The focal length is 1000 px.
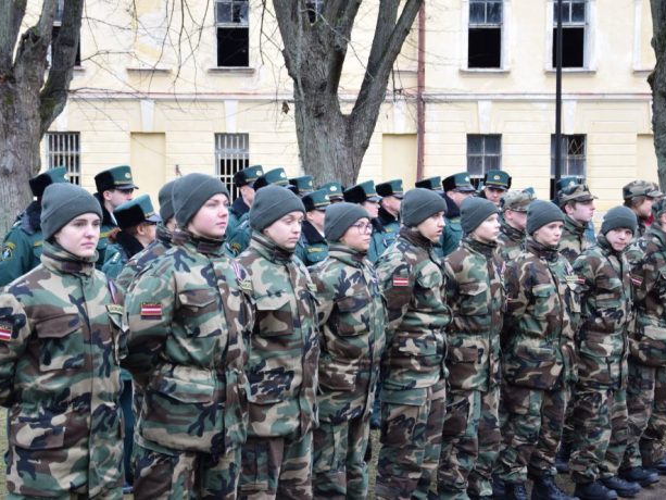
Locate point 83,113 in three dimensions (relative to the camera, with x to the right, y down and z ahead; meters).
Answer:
(-6.20, -3.39, 24.99)

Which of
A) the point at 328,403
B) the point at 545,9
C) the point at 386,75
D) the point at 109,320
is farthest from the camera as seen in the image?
the point at 545,9

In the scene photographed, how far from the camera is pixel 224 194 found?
5348 millimetres

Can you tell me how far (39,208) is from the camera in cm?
695

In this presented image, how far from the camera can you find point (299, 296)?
5.63 meters

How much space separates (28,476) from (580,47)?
903 inches

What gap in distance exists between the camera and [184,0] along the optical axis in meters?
11.4

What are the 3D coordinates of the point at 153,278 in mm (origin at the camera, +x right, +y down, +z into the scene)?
(-903, 145, 5067)

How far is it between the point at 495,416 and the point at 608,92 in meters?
19.4

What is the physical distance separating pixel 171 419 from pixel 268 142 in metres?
20.7

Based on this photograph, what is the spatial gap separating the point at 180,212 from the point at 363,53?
2005 cm

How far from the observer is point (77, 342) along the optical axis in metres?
4.60

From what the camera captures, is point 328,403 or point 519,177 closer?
point 328,403

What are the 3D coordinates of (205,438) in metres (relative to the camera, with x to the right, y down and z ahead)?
(-0.63, 0.93, 4.98)

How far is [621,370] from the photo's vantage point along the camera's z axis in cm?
757

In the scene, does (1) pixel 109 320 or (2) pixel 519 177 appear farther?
(2) pixel 519 177

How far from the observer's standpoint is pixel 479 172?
25545 millimetres

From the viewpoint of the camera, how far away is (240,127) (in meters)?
25.3

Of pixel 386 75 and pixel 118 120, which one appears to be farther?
pixel 118 120

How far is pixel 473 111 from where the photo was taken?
2513 centimetres

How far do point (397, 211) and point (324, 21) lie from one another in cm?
209

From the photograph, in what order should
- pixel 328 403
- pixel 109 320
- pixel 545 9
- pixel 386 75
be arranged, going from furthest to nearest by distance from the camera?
pixel 545 9
pixel 386 75
pixel 328 403
pixel 109 320

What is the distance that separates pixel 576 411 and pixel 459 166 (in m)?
18.0
